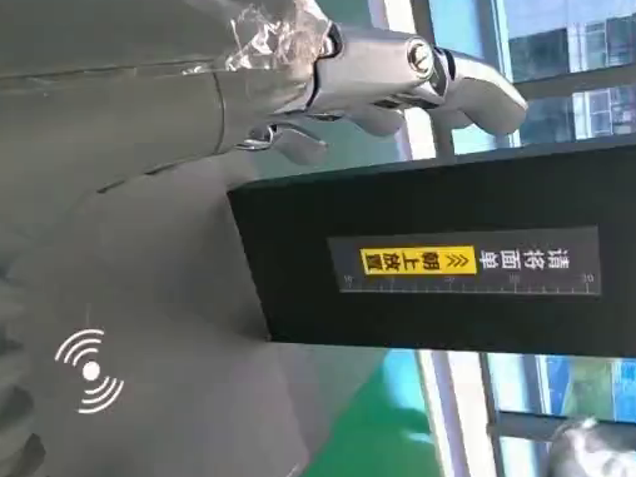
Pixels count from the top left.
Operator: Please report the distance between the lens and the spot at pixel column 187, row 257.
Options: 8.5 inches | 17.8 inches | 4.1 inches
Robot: 17.8 inches
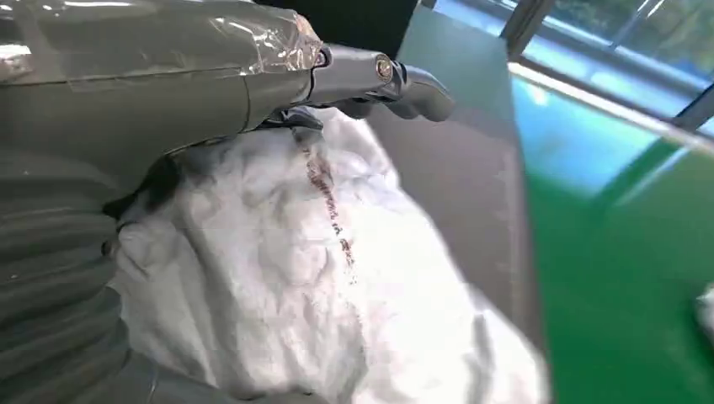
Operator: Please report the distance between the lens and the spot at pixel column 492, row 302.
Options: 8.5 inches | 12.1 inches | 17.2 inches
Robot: 8.5 inches
